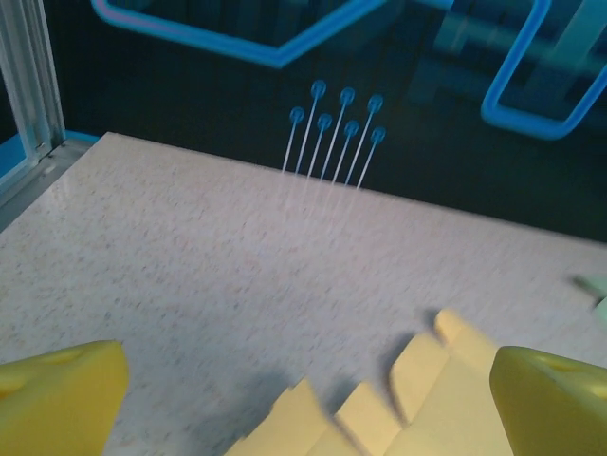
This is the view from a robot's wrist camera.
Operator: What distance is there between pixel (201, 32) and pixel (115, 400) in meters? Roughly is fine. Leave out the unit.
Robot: 0.43
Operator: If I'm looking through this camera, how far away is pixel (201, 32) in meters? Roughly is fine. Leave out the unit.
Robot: 0.42
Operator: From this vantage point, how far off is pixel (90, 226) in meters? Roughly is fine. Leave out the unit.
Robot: 0.36
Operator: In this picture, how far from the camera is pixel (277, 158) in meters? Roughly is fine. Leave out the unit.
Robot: 0.51
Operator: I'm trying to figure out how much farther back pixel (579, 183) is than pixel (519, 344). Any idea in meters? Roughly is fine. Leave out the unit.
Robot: 0.14
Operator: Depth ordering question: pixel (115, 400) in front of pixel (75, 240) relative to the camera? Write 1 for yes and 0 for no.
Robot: 1
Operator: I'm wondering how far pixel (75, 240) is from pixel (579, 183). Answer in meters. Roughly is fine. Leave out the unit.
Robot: 0.64
